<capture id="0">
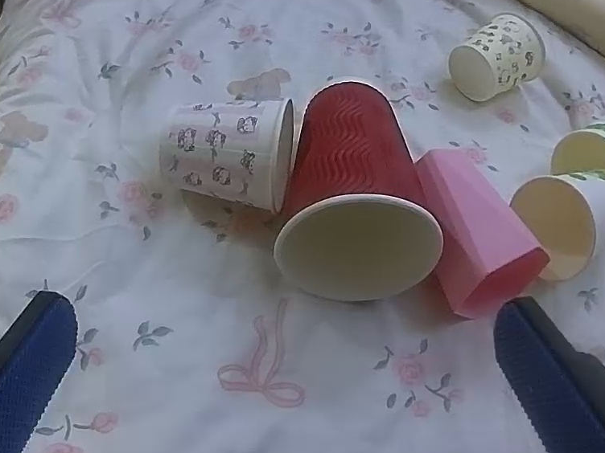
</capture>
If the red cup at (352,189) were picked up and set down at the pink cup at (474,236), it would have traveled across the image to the right.
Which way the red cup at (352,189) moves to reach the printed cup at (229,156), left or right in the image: left.
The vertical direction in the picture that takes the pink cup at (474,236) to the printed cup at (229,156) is up.
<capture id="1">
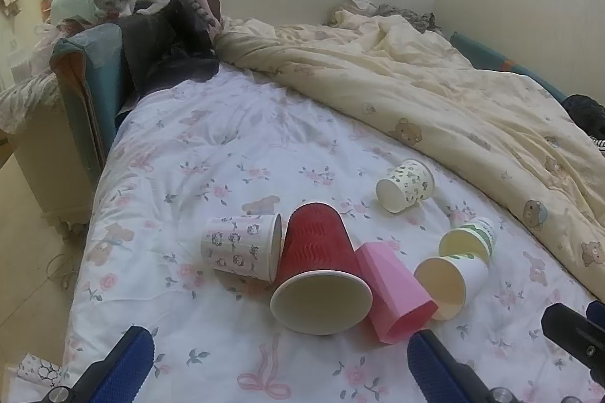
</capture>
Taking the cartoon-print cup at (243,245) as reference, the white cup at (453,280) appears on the right side in the photo.
